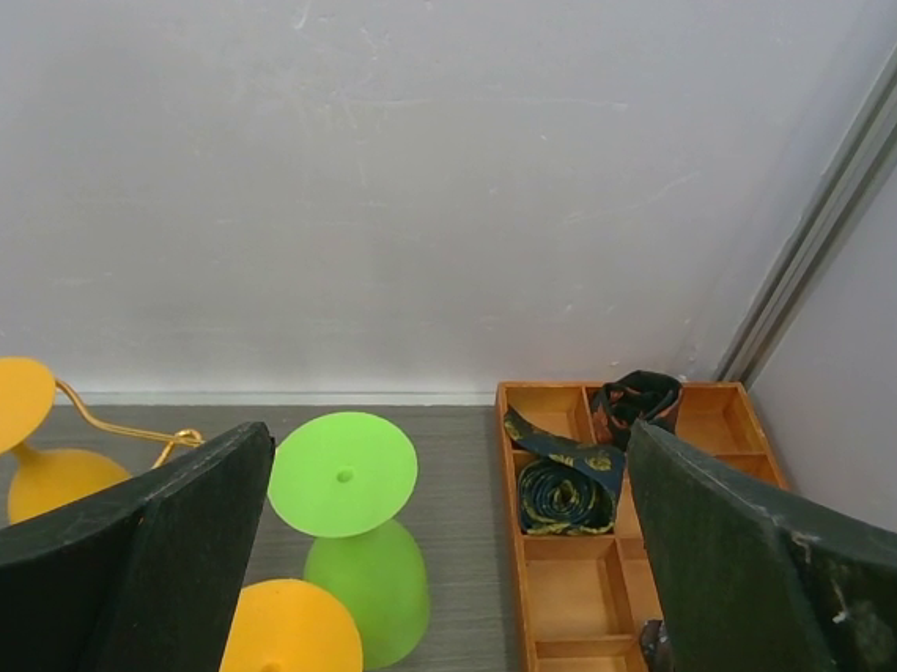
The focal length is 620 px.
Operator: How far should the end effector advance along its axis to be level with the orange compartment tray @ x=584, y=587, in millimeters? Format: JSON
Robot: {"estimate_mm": 114}
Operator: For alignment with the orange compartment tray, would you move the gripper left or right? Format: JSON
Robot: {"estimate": "right"}
